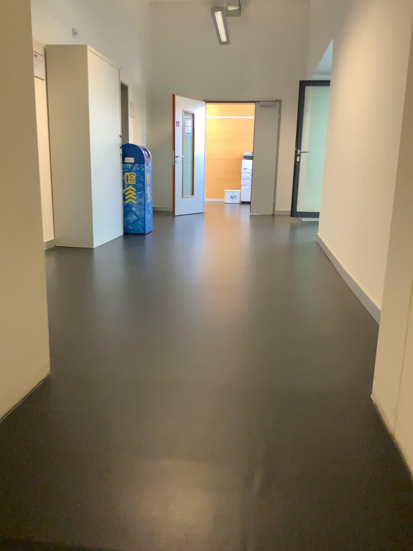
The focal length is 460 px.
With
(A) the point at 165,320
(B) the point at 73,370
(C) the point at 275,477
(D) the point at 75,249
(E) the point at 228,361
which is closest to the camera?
(C) the point at 275,477

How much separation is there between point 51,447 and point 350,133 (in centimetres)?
327

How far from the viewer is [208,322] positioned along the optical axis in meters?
2.44

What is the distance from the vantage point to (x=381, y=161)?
2598 millimetres

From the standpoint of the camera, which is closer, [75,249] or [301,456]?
[301,456]

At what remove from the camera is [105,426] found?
4.68 feet

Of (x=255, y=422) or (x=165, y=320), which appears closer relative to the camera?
(x=255, y=422)

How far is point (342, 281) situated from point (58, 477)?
2.61 m

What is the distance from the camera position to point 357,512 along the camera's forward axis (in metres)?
1.09

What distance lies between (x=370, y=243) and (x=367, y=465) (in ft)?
5.43

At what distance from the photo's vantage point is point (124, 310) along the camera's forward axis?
8.62 ft

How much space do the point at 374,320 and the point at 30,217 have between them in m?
1.84

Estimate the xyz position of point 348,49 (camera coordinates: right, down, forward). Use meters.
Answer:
(1.15, -1.77, 3.68)

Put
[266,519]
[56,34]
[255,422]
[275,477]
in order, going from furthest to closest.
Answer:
1. [56,34]
2. [255,422]
3. [275,477]
4. [266,519]

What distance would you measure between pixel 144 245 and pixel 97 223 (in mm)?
533

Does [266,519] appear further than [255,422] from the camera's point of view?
No

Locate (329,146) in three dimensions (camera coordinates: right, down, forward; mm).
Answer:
(1097, -1093, 4062)

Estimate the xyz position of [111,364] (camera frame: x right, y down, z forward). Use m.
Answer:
(-0.39, 0.39, 1.90)

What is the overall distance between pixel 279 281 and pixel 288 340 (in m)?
1.14

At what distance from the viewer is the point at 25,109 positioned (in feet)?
4.78

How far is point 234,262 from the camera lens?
3.92m

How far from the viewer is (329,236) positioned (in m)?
4.15

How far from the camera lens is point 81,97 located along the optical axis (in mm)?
4336
